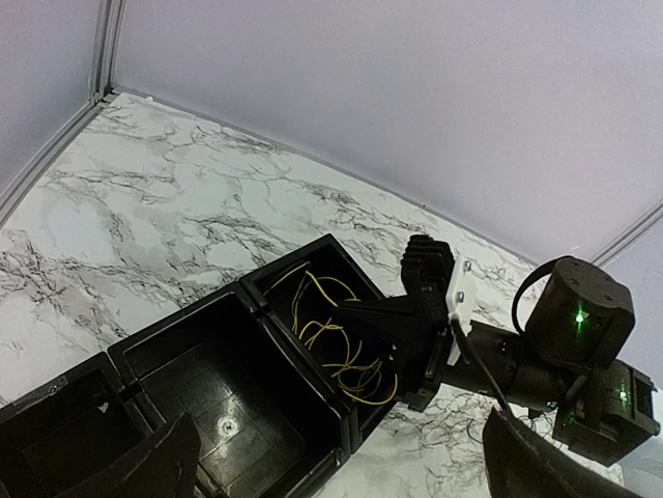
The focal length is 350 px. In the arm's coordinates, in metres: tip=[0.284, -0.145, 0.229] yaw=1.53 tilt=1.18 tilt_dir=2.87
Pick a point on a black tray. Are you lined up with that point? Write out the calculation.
Black tray: at (327, 258)
Going straight down, the gripper lands at: (217, 469)
Error right in the image: about 0.073 m
Error up in the image: about 0.208 m
Image right, in the arm's axes = (cos(yaw), sin(yaw)) = (cos(1.53), sin(1.53)) = (0.041, 0.999)
Image up, in the arm's axes = (-sin(yaw), cos(yaw)) = (-0.999, 0.041)
Move = error right * image right + error up * image up = 0.073 * (0.041, 0.999) + 0.208 * (-0.999, 0.041) = (-0.205, 0.081) m
New position = tip + move = (0.284, -0.145) + (-0.205, 0.081) = (0.079, -0.064) m
Length of the move = sqrt((-0.205)^2 + 0.081^2) = 0.220 m
Lined up (within 0.02 m)? 0.220 >= 0.02, so no
